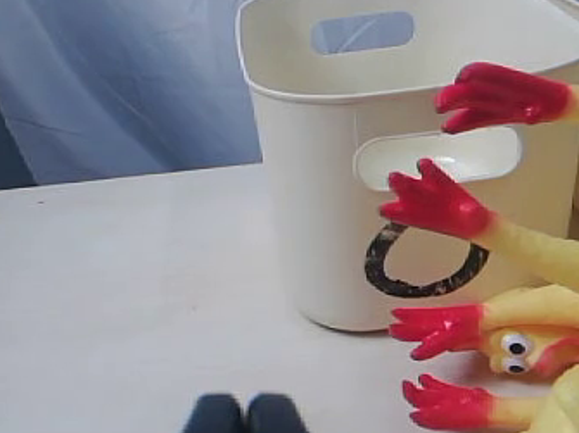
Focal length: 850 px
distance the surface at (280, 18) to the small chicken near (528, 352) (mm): 309
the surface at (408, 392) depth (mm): 402
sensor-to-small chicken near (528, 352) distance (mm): 420
